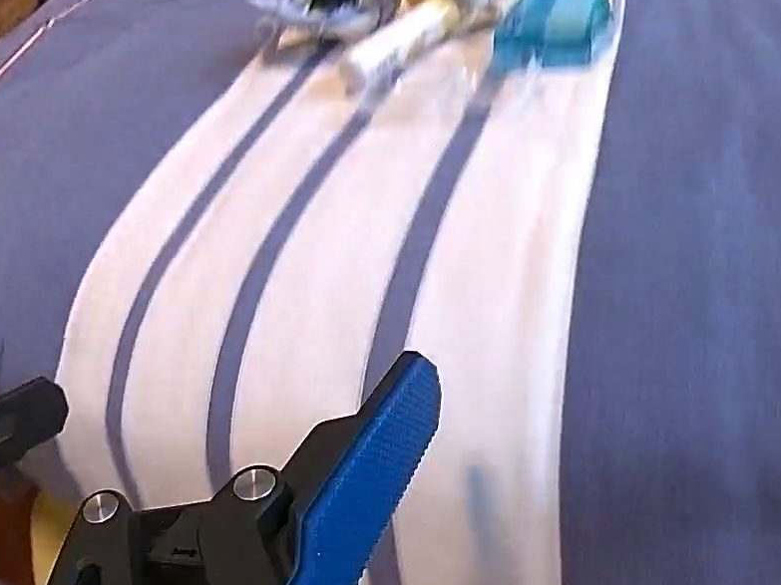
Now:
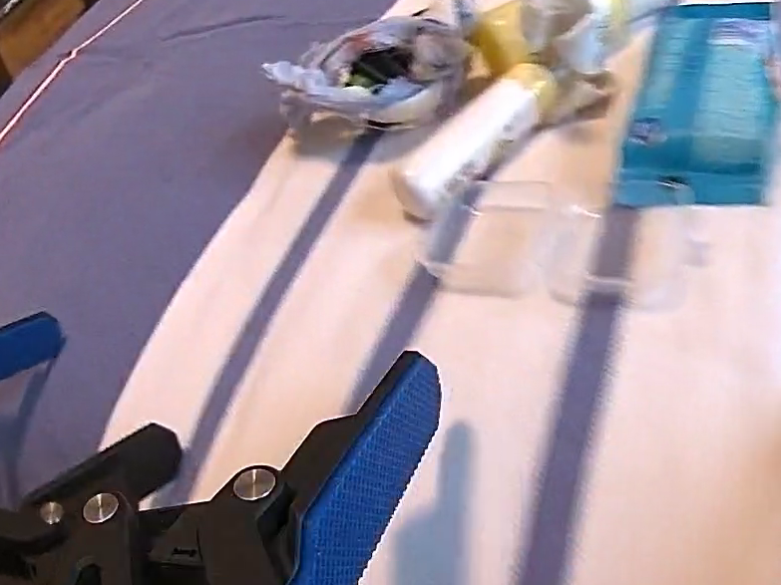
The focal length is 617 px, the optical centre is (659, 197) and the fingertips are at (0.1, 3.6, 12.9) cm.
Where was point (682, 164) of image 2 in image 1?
[535, 42]
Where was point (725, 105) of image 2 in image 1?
[570, 9]
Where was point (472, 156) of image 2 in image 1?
[396, 50]
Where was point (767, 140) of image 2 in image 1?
[597, 32]
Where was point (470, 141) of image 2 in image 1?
[395, 40]
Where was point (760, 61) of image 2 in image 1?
out of view
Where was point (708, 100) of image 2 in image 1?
[559, 7]
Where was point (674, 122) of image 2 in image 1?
[533, 19]
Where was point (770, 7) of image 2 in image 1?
out of view
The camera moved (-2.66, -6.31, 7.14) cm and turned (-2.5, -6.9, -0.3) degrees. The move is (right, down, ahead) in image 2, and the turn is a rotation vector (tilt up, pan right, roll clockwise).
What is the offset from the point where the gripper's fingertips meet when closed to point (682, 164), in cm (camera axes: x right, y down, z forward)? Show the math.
Same point in image 1: (535, 42)
Lens distortion: small
Without the rotation = (535, 42) rotated by (2.5, 6.9, 0.3) degrees = (611, 15)
Disparity in y = 15 - 164 = -149 px
Pixels from centre = 15 - 197 = -182 px
Depth = (focal length × move down - pixels from centre × move ahead) / disparity = (617 × (-6.31) - (-182) × 7.14) / (-149) = (-3893.27 - (-1299.48)) / (-149) = -2593.79 / (-149) = 17.4 cm
Right of the camera = (x - centre x) × depth / focal length = (682 - 659) × 17.4 / 617 = 0.6 cm
Down from the camera = (y - centre y) × depth / focal length = (164 - 197) × 17.4 / 617 = -0.9 cm
Offset = (right, down, depth) - fingertips = (0.6, -0.9, 17.4) - (0.1, 3.6, 12.9) = (0.5, -4.5, 4.5) cm
Between the fingers? no
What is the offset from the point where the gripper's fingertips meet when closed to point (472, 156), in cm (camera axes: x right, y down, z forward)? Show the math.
Same point in image 1: (396, 50)
Lens distortion: too large to triangulate
Estimated depth ≈ 18.3 cm
Right of the camera ≈ -5.7 cm
Down from the camera ≈ -1.2 cm
Offset = (right, down, depth) - fingertips = (-5.7, -1.2, 18.3) - (0.1, 3.6, 12.9) = (-5.8, -4.8, 5.4) cm
Between the fingers? no
